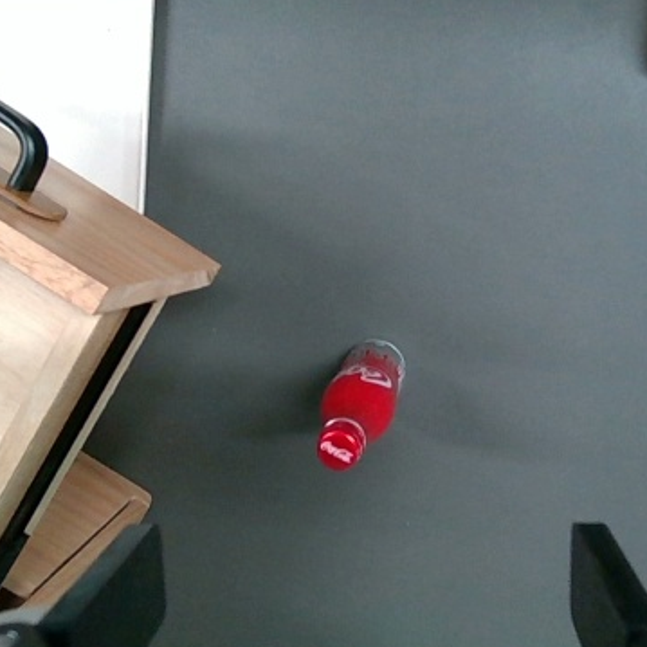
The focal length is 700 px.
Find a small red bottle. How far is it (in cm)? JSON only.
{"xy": [361, 399], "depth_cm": 48.0}
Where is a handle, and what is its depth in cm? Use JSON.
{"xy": [31, 145], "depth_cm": 32.7}
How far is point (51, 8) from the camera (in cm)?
57.6
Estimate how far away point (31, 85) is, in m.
0.588
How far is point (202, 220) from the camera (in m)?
0.602
